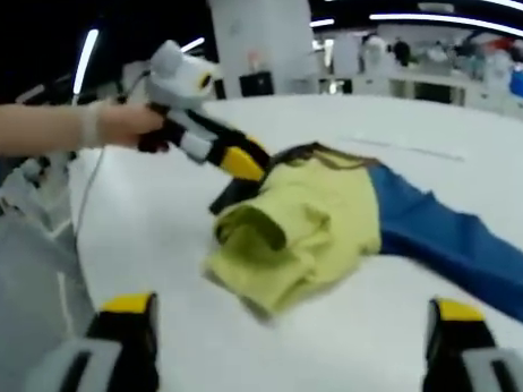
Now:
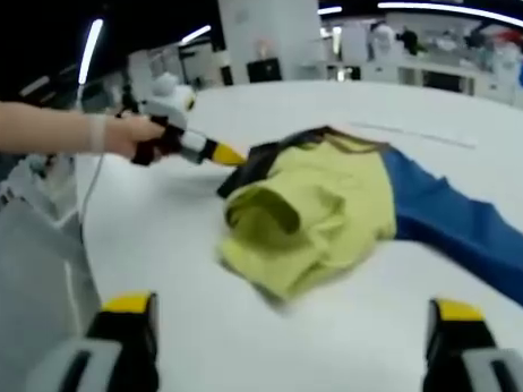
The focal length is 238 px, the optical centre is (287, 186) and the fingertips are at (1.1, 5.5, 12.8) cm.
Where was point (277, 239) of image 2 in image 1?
[265, 255]
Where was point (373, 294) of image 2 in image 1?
[357, 307]
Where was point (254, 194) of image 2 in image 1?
[242, 212]
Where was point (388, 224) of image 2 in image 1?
[373, 240]
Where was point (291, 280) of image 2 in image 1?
[278, 294]
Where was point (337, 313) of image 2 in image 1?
[323, 326]
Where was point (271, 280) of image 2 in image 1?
[258, 294]
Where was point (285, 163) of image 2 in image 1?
[274, 180]
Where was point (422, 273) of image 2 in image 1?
[407, 286]
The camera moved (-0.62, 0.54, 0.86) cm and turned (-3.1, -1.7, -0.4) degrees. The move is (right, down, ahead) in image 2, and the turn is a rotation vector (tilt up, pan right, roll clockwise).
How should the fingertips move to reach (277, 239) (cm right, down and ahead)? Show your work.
Same point in image 1: (265, 255)
Lens distortion: small
With the camera's turn undone = (265, 255) rotated by (3.1, 1.7, 0.4) degrees = (272, 241)
Parallax in x = 272 − 277 = -5 px, too small to triangulate
Depth by eye ≈ 22.2 cm
Right of the camera ≈ -0.9 cm
Down from the camera ≈ 5.1 cm
Offset = (right, down, depth) − fingertips = (-0.9, 5.1, 22.2) − (1.1, 5.5, 12.8) = (-2.0, -0.4, 9.4) cm
Would closing now pinch that exact spot? no
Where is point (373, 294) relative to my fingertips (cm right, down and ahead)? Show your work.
Same point in image 1: (357, 307)
Lens distortion: too large to triangulate
Depth by eye ≈ 17.7 cm
Right of the camera ≈ 7.2 cm
Down from the camera ≈ 9.1 cm
Offset = (right, down, depth) − fingertips = (7.2, 9.1, 17.7) − (1.1, 5.5, 12.8) = (6.1, 3.6, 4.9) cm
Would closing now pinch that exact spot? no
